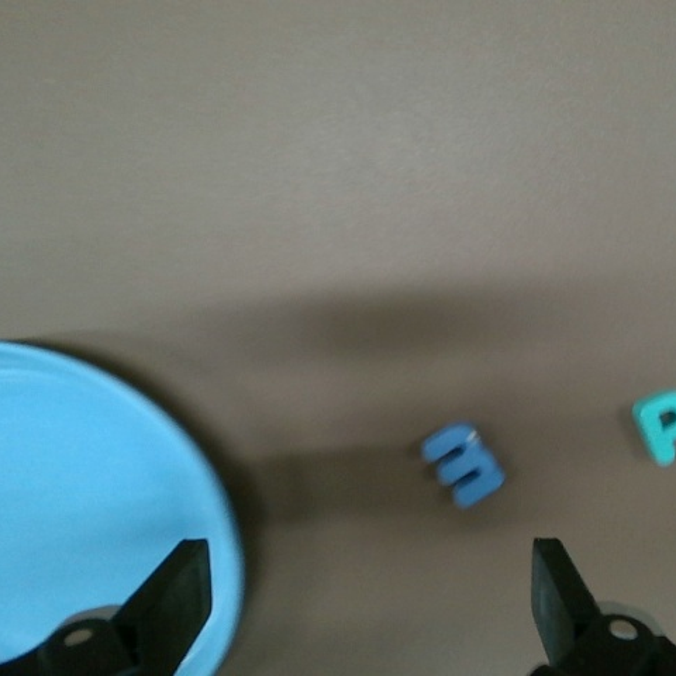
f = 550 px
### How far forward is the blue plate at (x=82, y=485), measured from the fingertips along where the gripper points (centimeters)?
About 7.7 centimeters.

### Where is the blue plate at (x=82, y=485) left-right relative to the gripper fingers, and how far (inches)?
Roughly 5.3 inches left.

